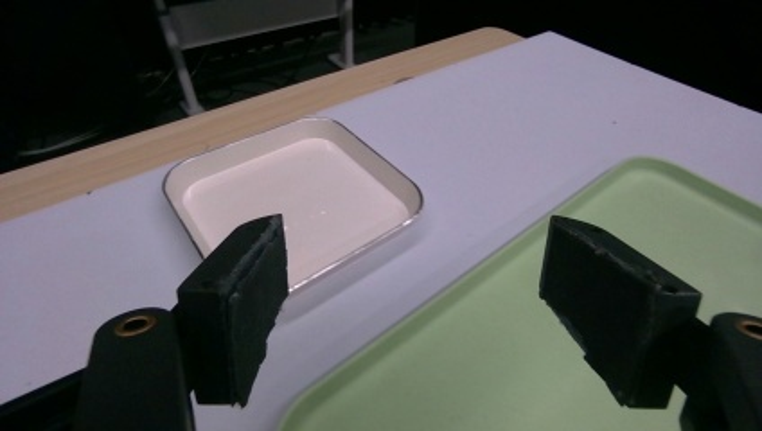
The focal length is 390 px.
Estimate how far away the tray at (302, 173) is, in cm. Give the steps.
True size ≈ 15.3 cm
Opposite edges: (199, 249), (370, 151)
Size in the image = √((370 − 199)² + (249 − 151)²) = 197 px
Distance from the camera = focal length × true size ÷ size in the image = 390 × 15.3 ÷ 197 = 30.3 cm
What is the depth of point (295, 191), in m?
0.313
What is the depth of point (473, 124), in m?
0.389
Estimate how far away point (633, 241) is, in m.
0.284
